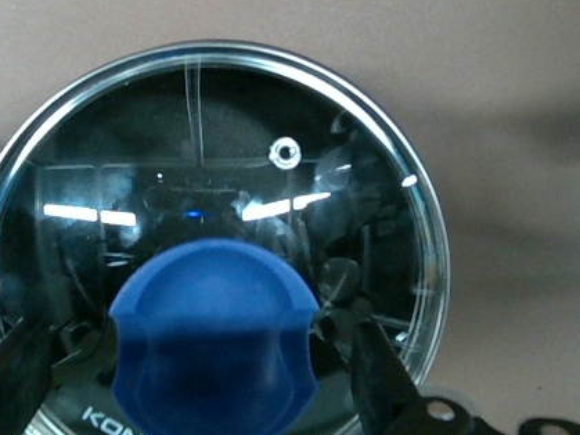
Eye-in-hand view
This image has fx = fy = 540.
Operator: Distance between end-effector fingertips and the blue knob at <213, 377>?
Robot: That's about 1.7 centimetres.
